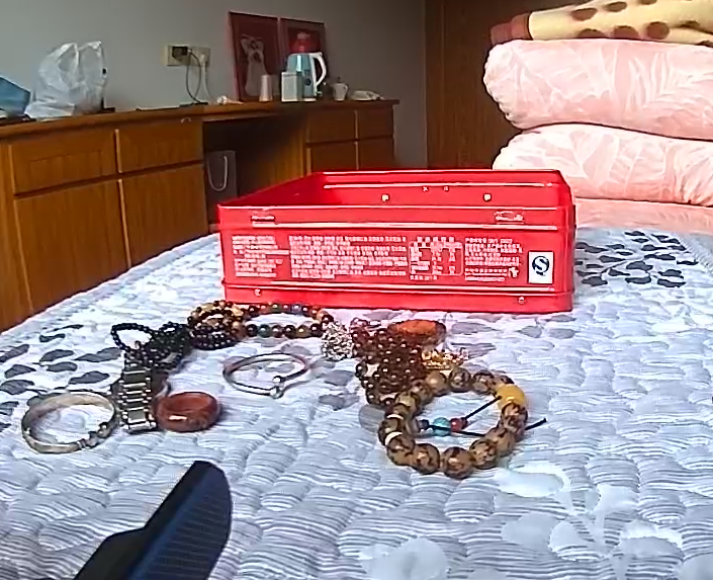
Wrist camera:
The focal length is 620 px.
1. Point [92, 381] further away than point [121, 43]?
no
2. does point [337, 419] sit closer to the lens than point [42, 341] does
yes
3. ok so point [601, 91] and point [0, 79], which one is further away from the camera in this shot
point [0, 79]
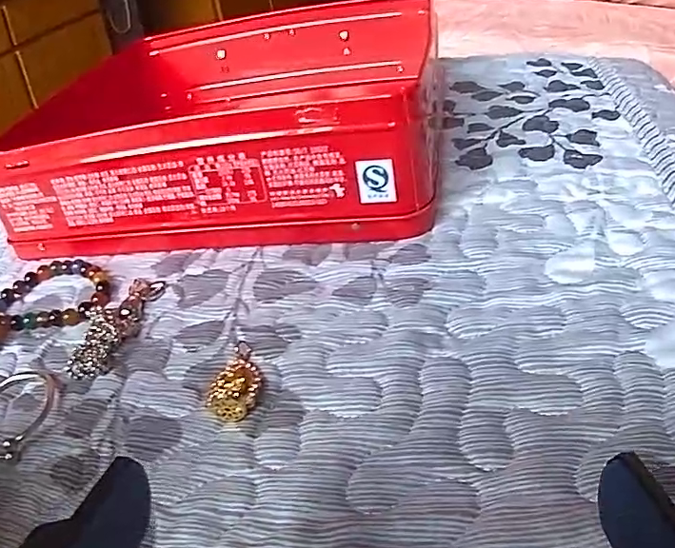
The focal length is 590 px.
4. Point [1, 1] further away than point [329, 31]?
yes
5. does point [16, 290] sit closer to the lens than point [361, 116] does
no
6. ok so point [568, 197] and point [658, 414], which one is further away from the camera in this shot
point [568, 197]
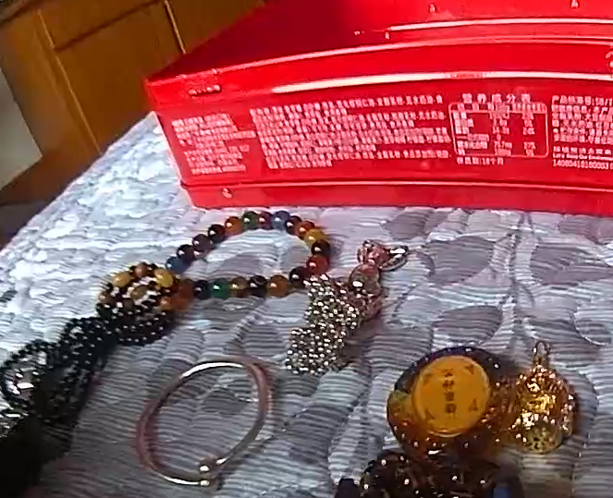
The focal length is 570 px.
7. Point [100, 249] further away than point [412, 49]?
yes
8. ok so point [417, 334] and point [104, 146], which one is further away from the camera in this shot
point [104, 146]
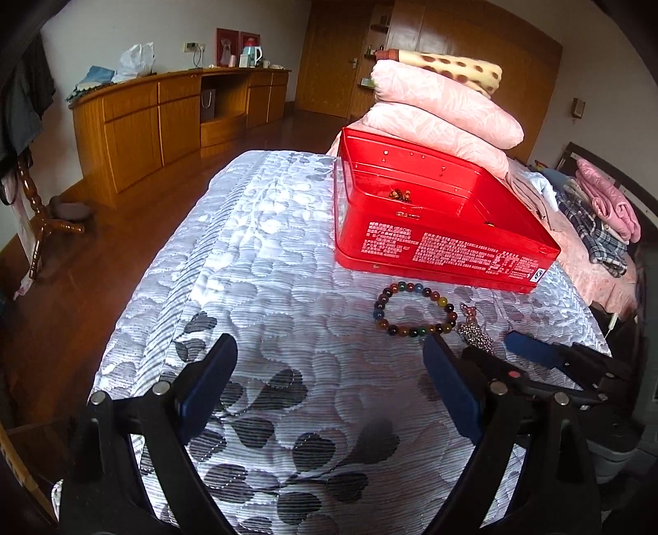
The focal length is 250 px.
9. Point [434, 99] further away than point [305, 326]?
yes
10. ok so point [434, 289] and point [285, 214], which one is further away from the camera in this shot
point [285, 214]
